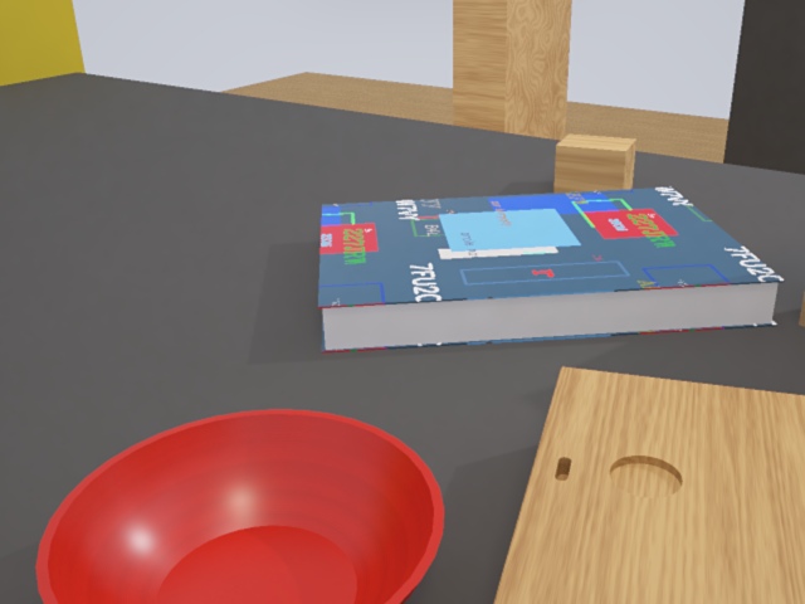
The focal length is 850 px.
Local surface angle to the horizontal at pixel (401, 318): 90 degrees
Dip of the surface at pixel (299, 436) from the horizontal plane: 62 degrees
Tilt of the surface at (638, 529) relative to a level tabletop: 0 degrees
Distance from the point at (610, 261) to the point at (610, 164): 18 cm
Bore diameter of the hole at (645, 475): 2 cm
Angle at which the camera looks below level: 25 degrees
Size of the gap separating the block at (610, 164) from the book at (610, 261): 5 cm
